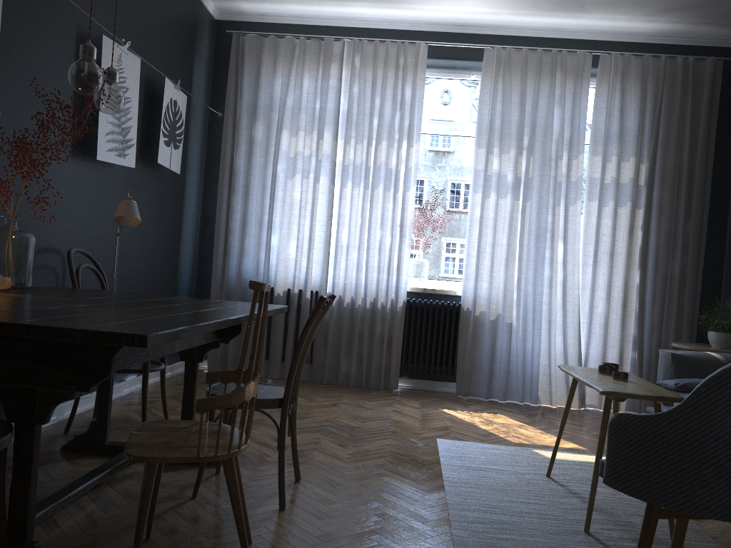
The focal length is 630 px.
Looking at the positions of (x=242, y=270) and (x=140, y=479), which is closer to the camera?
(x=140, y=479)

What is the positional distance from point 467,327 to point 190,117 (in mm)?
2732

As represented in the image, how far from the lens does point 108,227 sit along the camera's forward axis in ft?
12.4

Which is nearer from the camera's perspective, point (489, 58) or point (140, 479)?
point (140, 479)

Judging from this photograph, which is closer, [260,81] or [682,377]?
[682,377]

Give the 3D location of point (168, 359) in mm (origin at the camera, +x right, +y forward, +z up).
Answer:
(-1528, 4919, -584)

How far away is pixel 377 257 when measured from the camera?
5.08m

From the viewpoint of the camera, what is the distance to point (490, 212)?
5009mm

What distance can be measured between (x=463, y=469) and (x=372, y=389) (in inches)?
80.6

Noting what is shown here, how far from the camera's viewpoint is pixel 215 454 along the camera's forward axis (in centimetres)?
172

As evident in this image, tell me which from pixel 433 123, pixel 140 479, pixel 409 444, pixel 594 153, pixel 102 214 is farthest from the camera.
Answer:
pixel 433 123

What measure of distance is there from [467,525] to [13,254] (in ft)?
6.55

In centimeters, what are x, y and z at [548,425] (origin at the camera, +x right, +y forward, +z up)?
(122, 422, -94)

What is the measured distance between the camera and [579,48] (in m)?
5.12

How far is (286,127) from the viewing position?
5.16 m

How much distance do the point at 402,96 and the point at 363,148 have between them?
0.50 meters

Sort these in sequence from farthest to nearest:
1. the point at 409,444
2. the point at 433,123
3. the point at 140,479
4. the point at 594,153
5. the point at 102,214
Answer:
the point at 433,123 > the point at 594,153 > the point at 102,214 > the point at 409,444 > the point at 140,479

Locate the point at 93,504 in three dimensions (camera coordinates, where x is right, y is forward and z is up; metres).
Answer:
(-0.97, 2.26, -0.79)

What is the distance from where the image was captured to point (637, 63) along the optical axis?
16.1 feet

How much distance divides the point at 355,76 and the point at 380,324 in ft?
6.55

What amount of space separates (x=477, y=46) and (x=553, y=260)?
179cm

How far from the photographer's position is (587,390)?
4.96 m

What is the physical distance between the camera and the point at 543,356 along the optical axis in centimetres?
494
